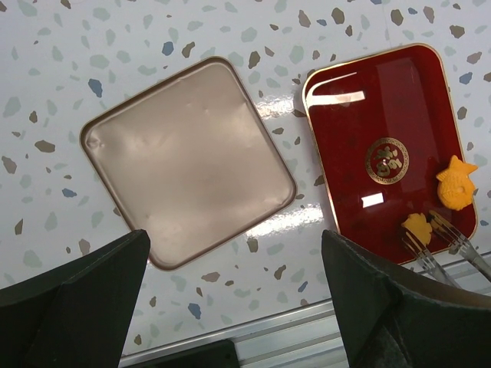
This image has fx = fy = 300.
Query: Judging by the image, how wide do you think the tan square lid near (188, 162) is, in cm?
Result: It's about 18.4 cm across.
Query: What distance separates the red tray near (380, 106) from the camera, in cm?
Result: Depth: 34.9 cm.
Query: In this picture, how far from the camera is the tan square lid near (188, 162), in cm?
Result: 33.3 cm from the camera.
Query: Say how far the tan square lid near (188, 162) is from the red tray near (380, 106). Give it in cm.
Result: 23.3 cm or so.
